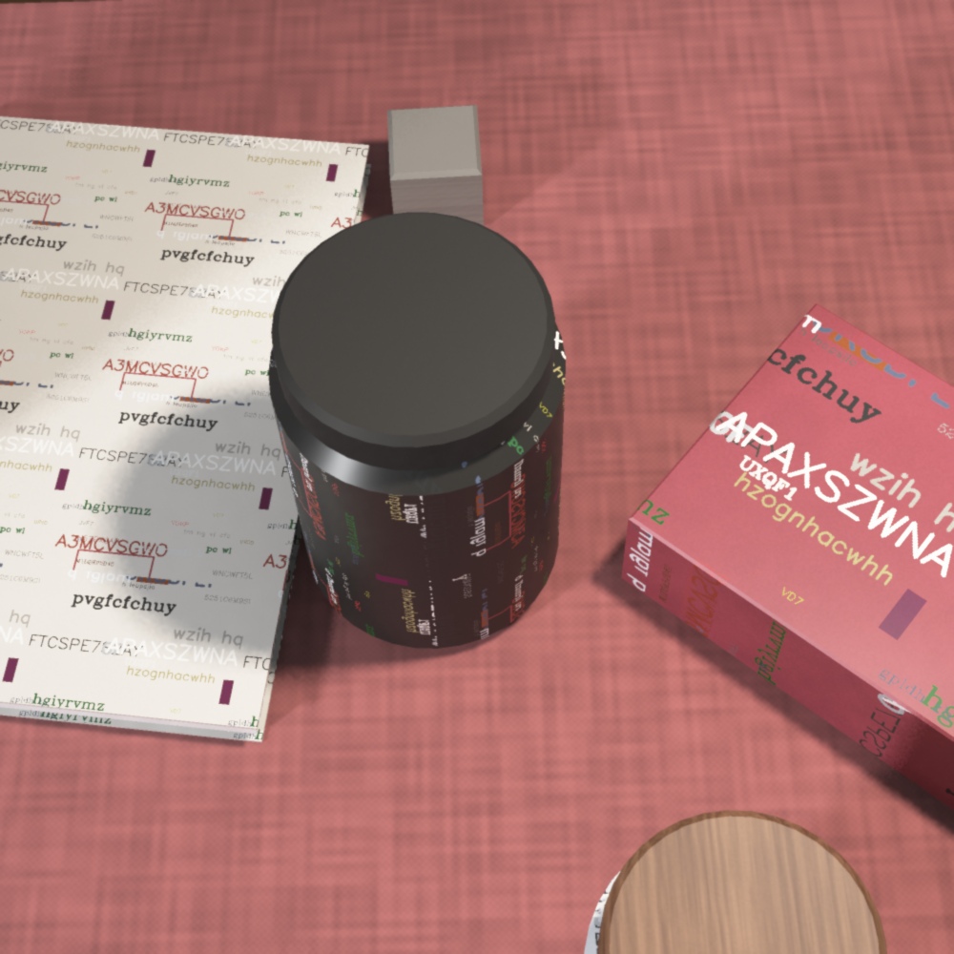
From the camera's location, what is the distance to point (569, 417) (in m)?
0.538

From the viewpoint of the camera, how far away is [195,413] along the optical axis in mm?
528

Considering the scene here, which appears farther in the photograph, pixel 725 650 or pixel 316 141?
pixel 316 141

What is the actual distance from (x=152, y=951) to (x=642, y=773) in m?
0.141

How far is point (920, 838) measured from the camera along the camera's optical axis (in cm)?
46.9

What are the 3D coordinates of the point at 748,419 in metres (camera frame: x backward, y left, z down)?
(-0.491, -0.077, -0.016)

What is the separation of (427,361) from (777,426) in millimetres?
126

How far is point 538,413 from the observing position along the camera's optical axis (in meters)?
0.422

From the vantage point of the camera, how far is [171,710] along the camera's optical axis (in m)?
0.481

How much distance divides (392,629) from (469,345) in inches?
4.21

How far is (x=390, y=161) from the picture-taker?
553mm

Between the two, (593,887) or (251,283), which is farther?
(251,283)

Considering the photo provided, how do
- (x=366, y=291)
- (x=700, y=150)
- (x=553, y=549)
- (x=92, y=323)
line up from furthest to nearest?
(x=700, y=150)
(x=92, y=323)
(x=553, y=549)
(x=366, y=291)

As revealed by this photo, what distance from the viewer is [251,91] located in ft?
1.990

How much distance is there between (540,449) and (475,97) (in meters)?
0.217

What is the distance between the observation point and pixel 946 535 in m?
0.471

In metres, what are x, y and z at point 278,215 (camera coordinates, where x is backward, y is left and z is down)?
(-0.565, 0.065, -0.086)
